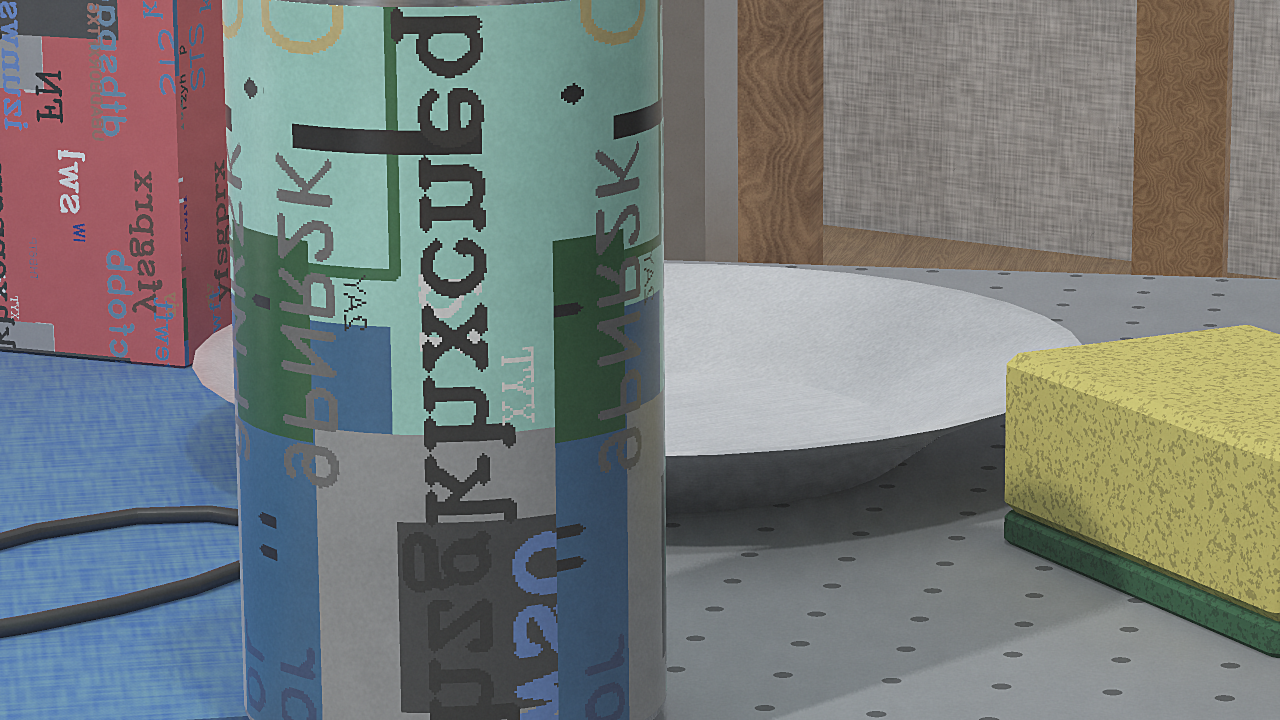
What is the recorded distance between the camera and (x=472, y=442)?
21.86 inches

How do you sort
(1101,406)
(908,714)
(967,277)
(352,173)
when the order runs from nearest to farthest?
(352,173), (908,714), (1101,406), (967,277)

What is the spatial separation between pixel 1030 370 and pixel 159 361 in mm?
239

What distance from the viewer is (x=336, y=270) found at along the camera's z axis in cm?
55.3

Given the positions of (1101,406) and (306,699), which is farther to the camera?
(1101,406)

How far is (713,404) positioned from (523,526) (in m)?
0.235

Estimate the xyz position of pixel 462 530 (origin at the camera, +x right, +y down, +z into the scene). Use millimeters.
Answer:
(-26, 25, 558)

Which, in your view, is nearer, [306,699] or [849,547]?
[306,699]

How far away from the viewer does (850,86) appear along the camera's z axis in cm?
472.2

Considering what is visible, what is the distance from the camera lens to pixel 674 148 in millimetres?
3380

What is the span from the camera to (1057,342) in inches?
30.53

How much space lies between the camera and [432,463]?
55.6 centimetres

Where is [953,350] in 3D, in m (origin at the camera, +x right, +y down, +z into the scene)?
(0.066, -0.002, 0.798)

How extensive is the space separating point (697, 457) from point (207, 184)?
0.669 ft

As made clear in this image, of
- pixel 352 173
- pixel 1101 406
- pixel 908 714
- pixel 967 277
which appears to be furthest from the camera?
pixel 967 277

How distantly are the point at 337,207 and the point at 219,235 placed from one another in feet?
1.017

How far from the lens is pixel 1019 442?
694mm

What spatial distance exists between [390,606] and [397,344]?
1.56 inches

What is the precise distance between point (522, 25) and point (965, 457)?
0.808 ft

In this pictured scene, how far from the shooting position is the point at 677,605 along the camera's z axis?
66.5 centimetres

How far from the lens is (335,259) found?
552 millimetres

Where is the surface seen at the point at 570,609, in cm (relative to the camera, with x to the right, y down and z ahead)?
(-1.0, 3.7, 56.6)
